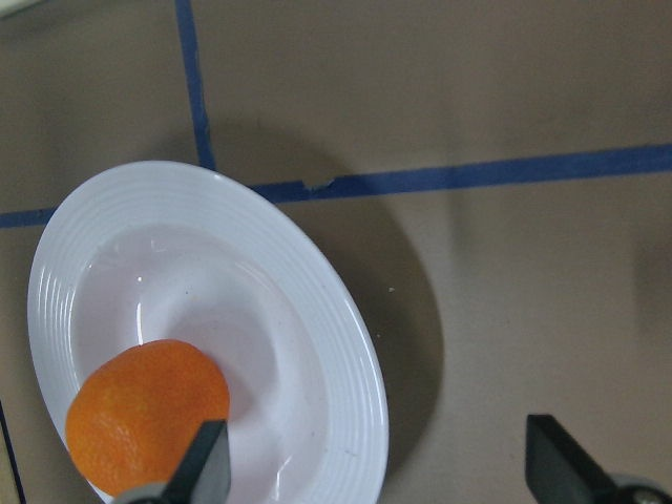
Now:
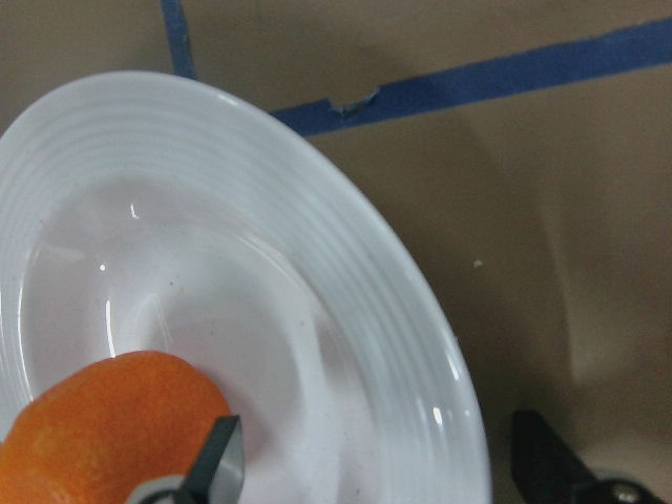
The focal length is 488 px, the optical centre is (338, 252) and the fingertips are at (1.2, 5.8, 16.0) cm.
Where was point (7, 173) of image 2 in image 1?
[73, 214]
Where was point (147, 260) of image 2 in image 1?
[169, 276]
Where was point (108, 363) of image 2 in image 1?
[146, 347]
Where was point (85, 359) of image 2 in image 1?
[119, 344]
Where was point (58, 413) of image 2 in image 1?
[120, 376]
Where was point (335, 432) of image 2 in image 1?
[299, 397]
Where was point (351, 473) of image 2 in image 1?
[309, 424]
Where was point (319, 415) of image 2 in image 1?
[289, 386]
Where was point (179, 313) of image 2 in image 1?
[191, 313]
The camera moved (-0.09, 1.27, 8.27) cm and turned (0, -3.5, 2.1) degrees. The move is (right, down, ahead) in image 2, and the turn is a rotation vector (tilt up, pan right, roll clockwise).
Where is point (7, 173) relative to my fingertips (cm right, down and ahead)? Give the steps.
Match in image 1: (73, 214)
Lens distortion: small
Without the rotation = (73, 214) rotated by (0, 3.5, -2.1) degrees = (109, 224)
Shift in x = 109 - 7 = 102 px
Pixels from centre = 109 - 338 = -229 px
Depth = (focal length · move right - pixels from centre · move ahead) / shift = (488 · (-0.09) - (-229) · 8.27) / 102 = (-43.92 - (-1893.83)) / 102 = 1849.91 / 102 = 18.1 cm
Right of the camera = (x - centre x) · depth / focal length = (7 - 338) · 18.1 / 488 = -12.3 cm
Down from the camera = (y - centre y) · depth / focal length = (173 - 252) · 18.1 / 488 = -2.9 cm
Offset = (right, down, depth) - fingertips = (-12.3, -2.9, 18.1) - (1.2, 5.8, 16.0) = (-13.5, -8.7, 2.1) cm
Would closing now pinch that exact spot? no
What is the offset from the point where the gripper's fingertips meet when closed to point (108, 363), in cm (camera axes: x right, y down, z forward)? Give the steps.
Match in image 1: (146, 347)
Lens distortion: small
Without the rotation = (146, 347) rotated by (0, 3.5, -2.1) degrees = (183, 351)
Shift in x = 183 - 108 = 75 px
Pixels from centre = 183 - 338 = -155 px
Depth = (focal length · move right - pixels from centre · move ahead) / shift = (488 · (-0.09) - (-155) · 8.27) / 75 = (-43.92 - (-1281.85)) / 75 = 1237.93 / 75 = 16.5 cm
Right of the camera = (x - centre x) · depth / focal length = (108 - 338) · 16.5 / 488 = -7.8 cm
Down from the camera = (y - centre y) · depth / focal length = (363 - 252) · 16.5 / 488 = 3.8 cm
Offset = (right, down, depth) - fingertips = (-7.8, 3.8, 16.5) - (1.2, 5.8, 16.0) = (-9.0, -2.0, 0.5) cm
Would closing now pinch that exact spot? no
